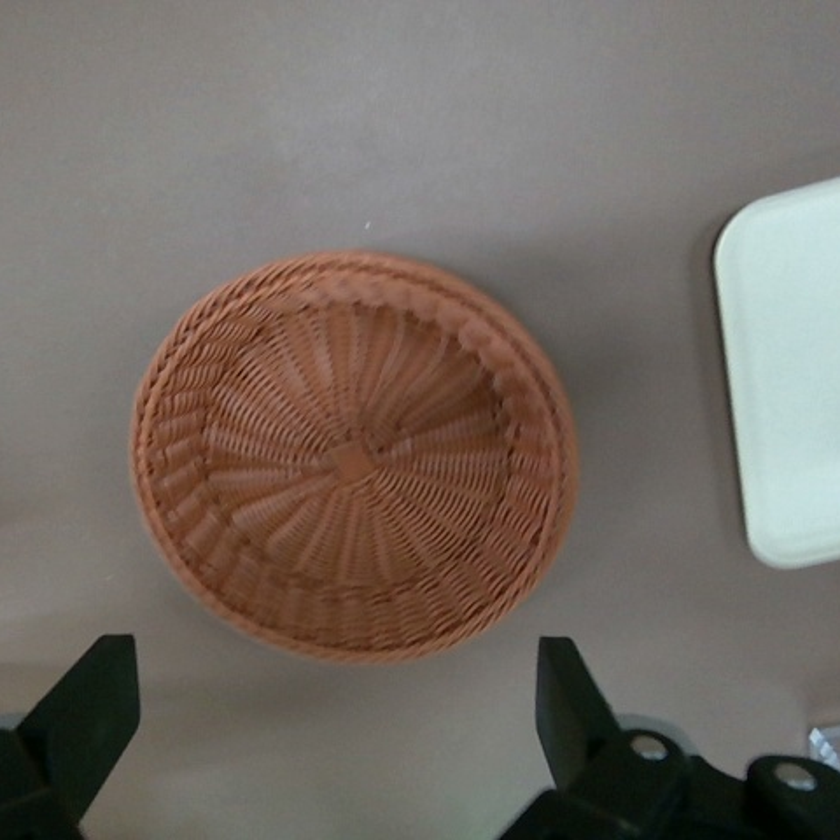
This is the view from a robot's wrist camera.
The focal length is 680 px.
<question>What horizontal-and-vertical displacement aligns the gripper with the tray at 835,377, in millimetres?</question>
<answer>318 mm right, 37 mm up</answer>
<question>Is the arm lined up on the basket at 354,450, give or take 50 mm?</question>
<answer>yes</answer>
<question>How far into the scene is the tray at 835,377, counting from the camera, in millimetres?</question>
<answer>463 mm</answer>
